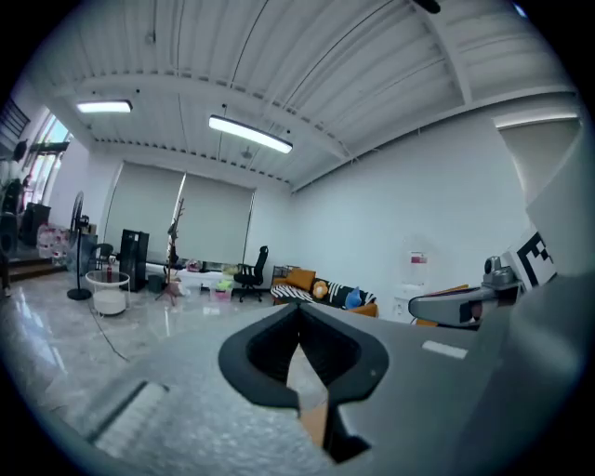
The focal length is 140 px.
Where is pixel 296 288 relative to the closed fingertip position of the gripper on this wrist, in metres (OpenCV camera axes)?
(-0.041, 0.947, 2.529)

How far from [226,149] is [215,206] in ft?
4.50

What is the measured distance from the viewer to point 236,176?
3.26m

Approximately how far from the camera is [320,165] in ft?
9.59

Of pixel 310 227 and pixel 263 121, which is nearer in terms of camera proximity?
pixel 263 121

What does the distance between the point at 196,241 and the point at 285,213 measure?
242.6 centimetres

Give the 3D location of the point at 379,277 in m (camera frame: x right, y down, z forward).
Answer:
(1.047, 0.515, 1.616)

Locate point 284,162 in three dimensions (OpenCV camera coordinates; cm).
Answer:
(-29.0, -170.0, 295.3)

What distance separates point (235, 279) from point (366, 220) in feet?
9.08

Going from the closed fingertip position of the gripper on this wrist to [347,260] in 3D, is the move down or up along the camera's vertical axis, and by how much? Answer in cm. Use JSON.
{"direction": "down", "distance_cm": 32.2}

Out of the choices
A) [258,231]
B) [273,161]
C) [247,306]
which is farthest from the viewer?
[258,231]

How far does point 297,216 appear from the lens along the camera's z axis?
12.434ft

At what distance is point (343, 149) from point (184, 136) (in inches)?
123.45

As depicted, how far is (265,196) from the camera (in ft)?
12.06

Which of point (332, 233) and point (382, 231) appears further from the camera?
point (332, 233)

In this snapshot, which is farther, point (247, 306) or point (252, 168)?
point (252, 168)

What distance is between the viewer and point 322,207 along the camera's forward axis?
2.94 meters

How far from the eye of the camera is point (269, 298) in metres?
3.02

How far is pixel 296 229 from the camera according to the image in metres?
3.76

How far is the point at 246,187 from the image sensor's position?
3.47 meters

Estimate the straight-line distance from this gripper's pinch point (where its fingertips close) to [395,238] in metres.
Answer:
1.84

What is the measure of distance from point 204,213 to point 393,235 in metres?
3.75

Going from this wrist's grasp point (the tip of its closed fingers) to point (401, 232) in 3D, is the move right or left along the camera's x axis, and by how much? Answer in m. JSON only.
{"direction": "right", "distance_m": 1.223}

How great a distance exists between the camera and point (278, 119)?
1605 mm

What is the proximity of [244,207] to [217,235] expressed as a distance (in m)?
0.98

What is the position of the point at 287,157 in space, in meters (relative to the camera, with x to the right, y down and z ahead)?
(-0.216, -1.714, 2.781)

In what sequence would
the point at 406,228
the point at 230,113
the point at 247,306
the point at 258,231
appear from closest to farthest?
1. the point at 406,228
2. the point at 230,113
3. the point at 247,306
4. the point at 258,231
